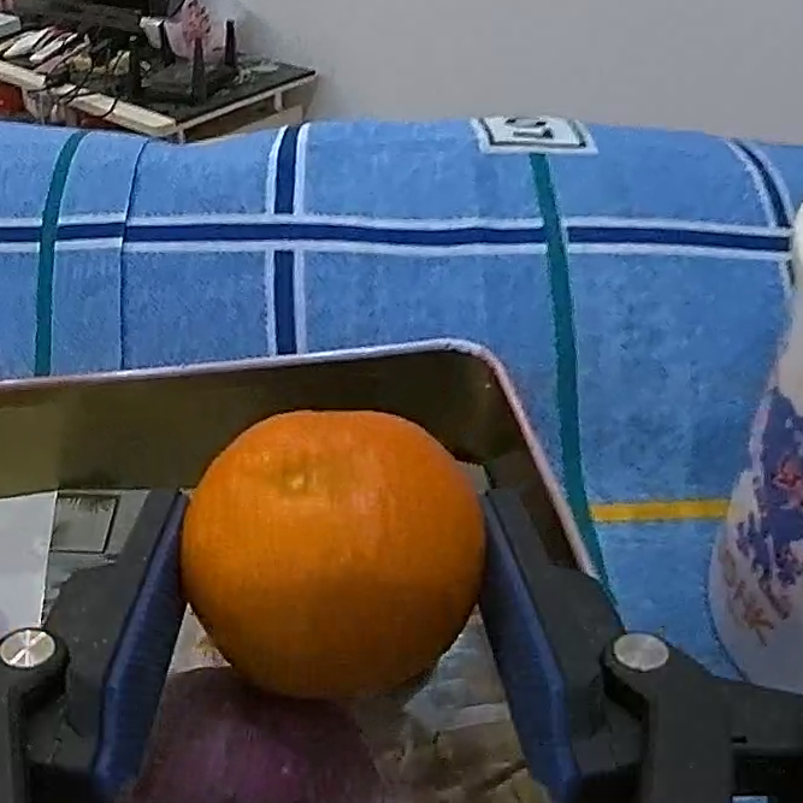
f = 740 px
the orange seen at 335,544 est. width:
44 millimeters
